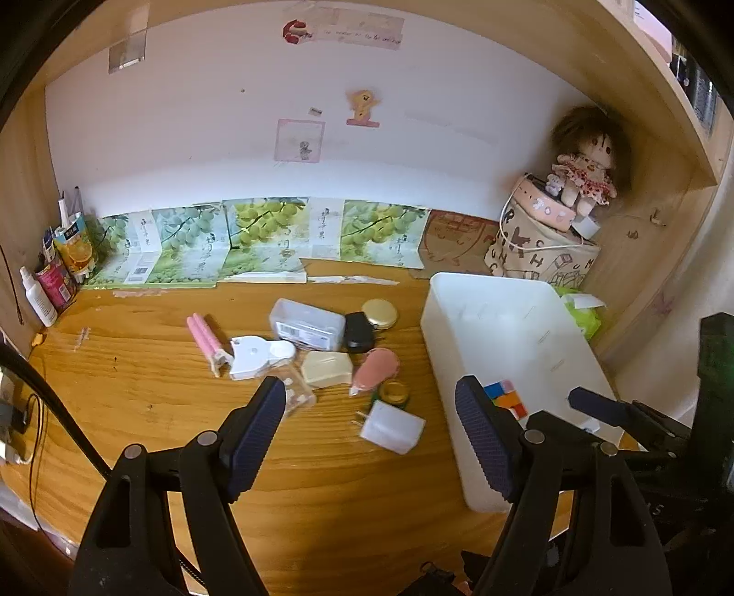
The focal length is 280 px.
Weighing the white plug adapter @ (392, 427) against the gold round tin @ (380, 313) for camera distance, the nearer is the white plug adapter.
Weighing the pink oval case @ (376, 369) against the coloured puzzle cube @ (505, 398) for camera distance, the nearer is the coloured puzzle cube.
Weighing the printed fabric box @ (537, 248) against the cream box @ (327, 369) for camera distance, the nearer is the cream box.
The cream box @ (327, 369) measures 4.2 cm across.
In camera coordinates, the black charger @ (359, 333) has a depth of 36.2 cm.
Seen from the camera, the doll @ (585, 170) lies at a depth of 33.6 cm.
